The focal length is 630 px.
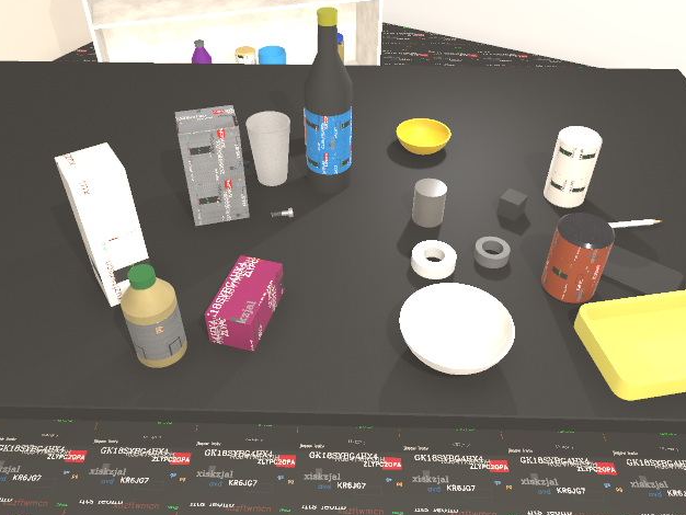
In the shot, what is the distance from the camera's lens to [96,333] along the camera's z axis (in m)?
0.836

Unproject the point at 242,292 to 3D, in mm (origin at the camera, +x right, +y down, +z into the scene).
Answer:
(-131, 45, 819)

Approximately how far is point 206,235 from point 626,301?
61.9cm

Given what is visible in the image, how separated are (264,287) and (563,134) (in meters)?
0.533

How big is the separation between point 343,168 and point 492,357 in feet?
1.375

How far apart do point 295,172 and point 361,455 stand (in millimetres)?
689

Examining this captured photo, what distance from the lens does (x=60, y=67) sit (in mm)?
1421

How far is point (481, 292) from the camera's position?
0.830m

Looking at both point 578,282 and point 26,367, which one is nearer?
point 26,367

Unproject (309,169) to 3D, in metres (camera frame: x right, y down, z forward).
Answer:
(-0.057, -0.150, 1.055)

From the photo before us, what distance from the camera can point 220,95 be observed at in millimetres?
1323

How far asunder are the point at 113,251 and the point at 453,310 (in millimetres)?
458

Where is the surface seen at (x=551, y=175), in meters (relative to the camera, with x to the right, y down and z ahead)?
(0.342, -0.134, 1.023)

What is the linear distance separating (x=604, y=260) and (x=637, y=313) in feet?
0.324

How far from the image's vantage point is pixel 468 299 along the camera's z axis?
0.843 meters

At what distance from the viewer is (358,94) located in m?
1.329

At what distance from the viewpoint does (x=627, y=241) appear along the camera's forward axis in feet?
3.213

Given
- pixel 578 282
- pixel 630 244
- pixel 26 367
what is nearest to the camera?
pixel 26 367

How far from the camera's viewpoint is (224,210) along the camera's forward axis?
996mm

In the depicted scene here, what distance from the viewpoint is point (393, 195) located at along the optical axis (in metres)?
1.065

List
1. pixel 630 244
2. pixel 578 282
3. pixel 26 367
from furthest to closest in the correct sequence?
1. pixel 630 244
2. pixel 578 282
3. pixel 26 367

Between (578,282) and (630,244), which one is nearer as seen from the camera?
(578,282)
